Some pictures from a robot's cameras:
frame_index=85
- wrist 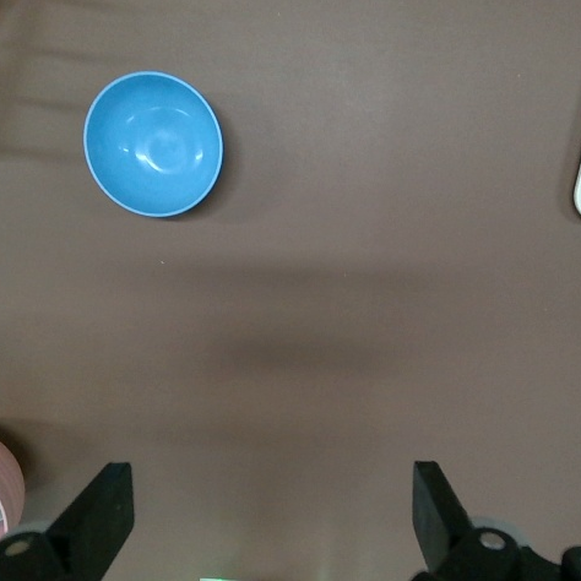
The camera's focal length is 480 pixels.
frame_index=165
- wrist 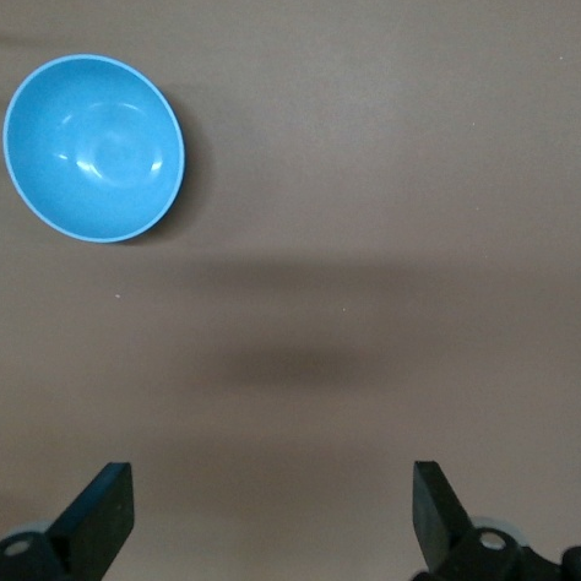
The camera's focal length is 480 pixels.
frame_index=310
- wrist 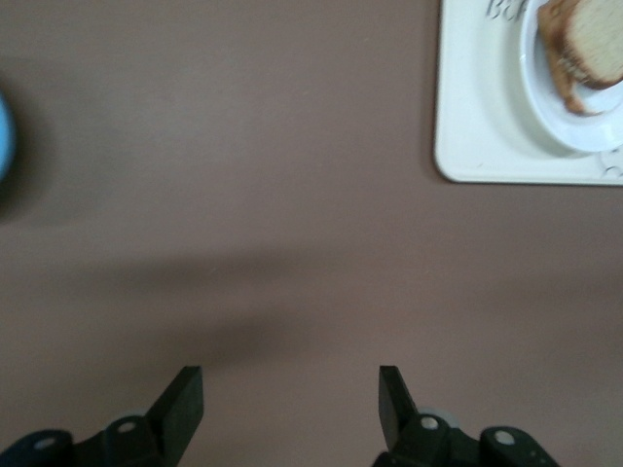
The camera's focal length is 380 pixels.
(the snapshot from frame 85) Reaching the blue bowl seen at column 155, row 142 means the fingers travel 144 mm left, 187 mm up and 342 mm forward.
